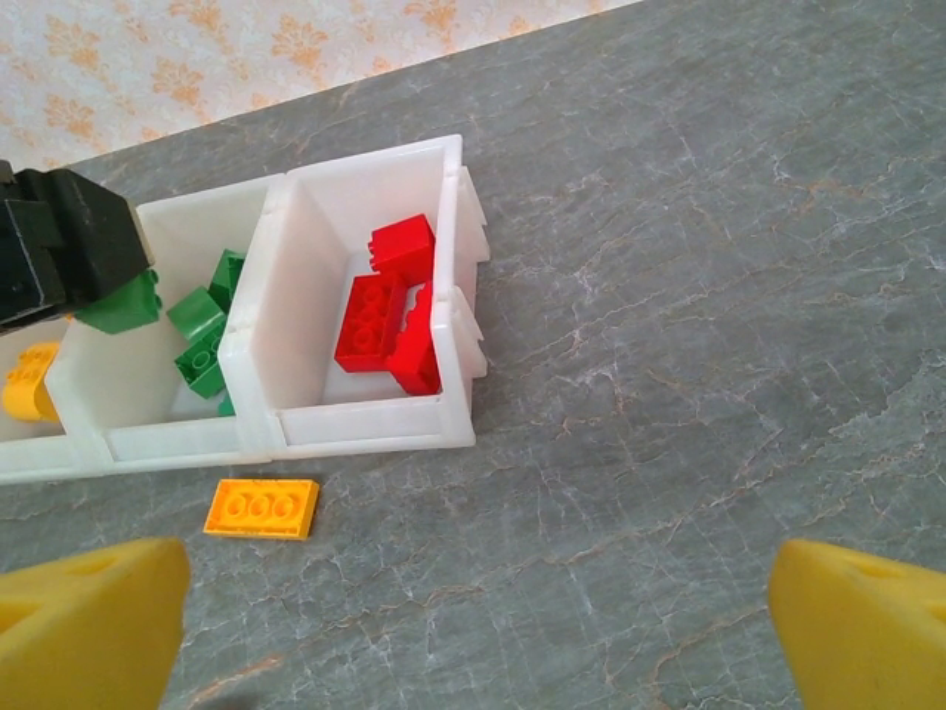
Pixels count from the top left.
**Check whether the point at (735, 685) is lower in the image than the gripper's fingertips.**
yes

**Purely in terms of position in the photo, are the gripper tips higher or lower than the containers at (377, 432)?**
lower

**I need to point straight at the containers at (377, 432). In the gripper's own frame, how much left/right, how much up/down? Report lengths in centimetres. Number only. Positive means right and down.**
[-5.3, 9.8]

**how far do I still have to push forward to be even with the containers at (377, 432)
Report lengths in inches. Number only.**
7.2

